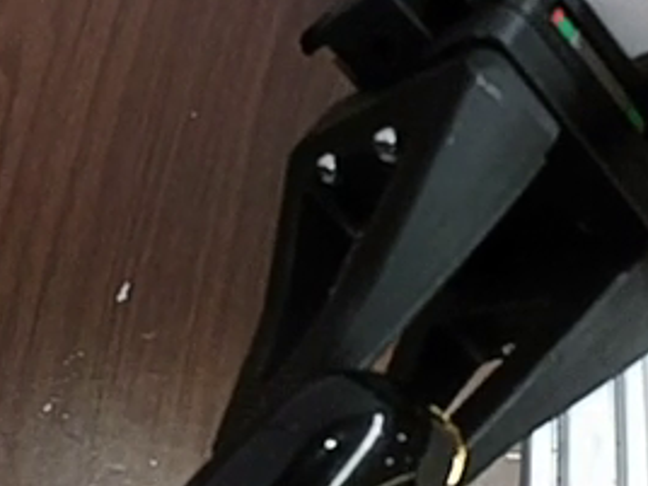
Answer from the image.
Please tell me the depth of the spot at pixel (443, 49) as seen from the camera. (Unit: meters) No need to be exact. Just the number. 0.14
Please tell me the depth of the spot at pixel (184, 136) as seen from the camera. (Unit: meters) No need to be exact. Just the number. 0.39
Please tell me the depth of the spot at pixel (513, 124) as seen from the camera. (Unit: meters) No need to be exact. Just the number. 0.13
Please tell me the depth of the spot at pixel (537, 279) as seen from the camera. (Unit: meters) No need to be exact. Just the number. 0.16
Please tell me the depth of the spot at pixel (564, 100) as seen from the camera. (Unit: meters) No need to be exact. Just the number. 0.13
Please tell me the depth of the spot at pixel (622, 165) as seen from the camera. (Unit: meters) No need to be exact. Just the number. 0.14
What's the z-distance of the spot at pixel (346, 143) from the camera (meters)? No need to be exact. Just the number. 0.16
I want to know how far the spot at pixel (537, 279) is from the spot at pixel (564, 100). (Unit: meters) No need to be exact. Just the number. 0.04
